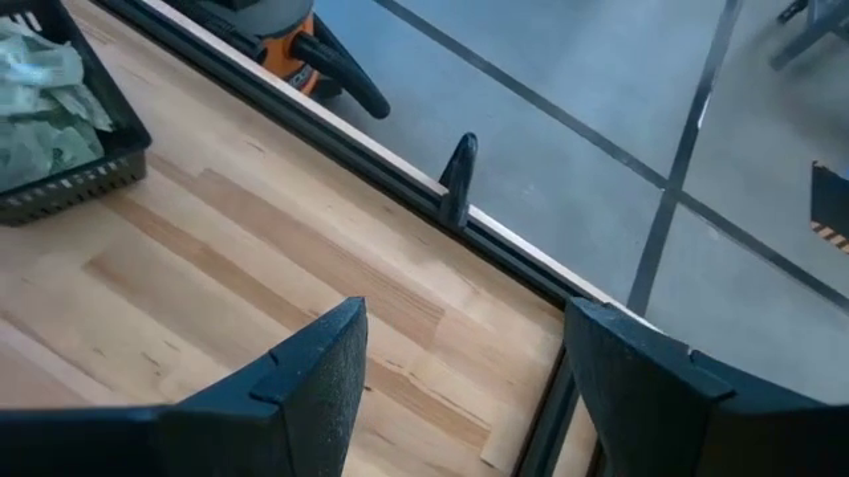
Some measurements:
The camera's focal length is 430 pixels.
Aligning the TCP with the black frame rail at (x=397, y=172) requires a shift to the left.
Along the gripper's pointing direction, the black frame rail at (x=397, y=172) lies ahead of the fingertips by 11.0 in.
